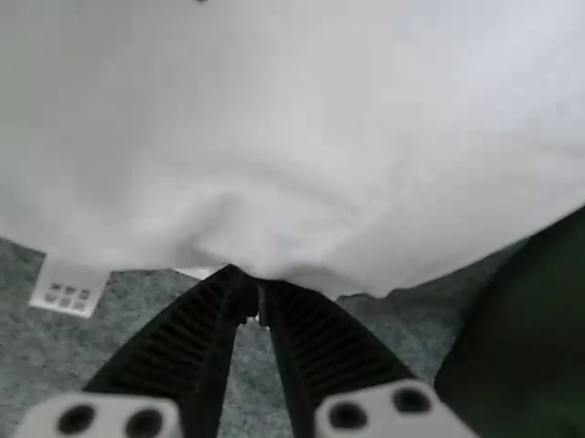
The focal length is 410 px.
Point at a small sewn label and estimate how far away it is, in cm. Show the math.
Location: (69, 292)
Opposite edges: (36, 279), (100, 296)
Span in the image = sqrt((100 - 36)**2 + (296 - 279)**2) = 66 px
Physical span ~ 2.1 cm
Distance = focal length * physical span / span in the image = 410 * 2.1 / 66 = 13.0 cm
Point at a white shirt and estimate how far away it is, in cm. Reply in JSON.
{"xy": [302, 137], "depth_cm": 11.3}
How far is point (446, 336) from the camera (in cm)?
12.6
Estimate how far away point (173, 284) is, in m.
0.13
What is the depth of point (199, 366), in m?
0.09
